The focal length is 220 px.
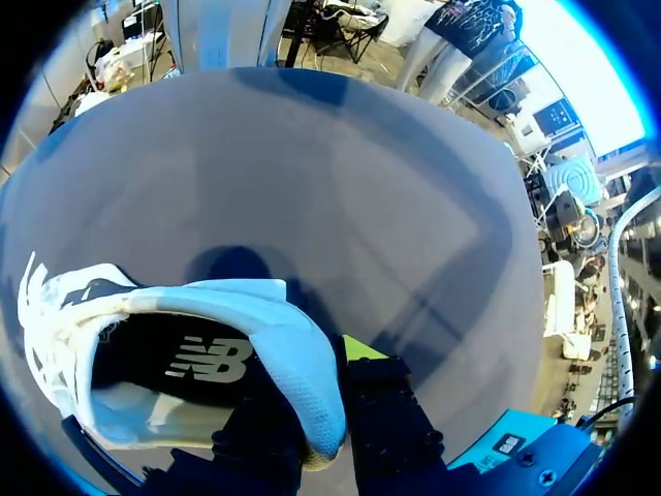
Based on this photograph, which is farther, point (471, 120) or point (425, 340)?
point (471, 120)

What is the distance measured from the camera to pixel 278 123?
19.5cm

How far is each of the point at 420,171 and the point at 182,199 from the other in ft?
0.874

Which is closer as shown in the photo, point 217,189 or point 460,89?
point 217,189

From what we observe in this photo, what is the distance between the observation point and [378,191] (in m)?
0.217

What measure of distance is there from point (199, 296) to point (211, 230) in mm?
107

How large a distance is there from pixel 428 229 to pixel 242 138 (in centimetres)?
22.1

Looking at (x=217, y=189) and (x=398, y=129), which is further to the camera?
(x=398, y=129)

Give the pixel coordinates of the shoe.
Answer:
(187,352)

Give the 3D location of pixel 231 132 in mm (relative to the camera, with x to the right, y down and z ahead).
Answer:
(-96, -119, 178)

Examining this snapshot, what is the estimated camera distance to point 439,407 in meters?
0.200

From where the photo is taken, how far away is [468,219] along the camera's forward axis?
26.4 centimetres

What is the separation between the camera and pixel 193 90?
0.169 meters

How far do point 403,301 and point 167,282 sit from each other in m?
0.216

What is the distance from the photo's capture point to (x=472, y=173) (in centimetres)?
29.4

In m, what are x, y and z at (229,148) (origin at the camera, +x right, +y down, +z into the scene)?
(-0.094, -0.099, 0.175)

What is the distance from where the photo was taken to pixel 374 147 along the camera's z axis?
22.7cm

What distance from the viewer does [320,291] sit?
18.1 cm
